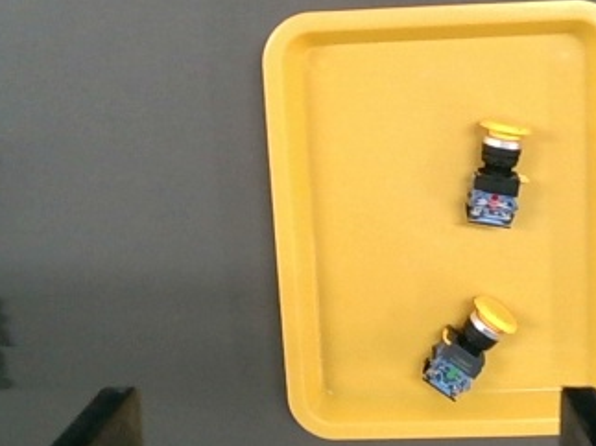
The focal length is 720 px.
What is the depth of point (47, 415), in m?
0.608
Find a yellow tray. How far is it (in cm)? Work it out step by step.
Location: (288, 269)
Opposite edges: (443, 6), (458, 437)
Span in the image = √((458 - 443)² + (437 - 6)²) = 431 px
Physical span ≈ 33.4 cm
Depth = focal length · physical span / span in the image = 720 · 33.4 / 431 = 55.8 cm
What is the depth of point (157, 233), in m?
0.580
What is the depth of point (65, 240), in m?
0.585
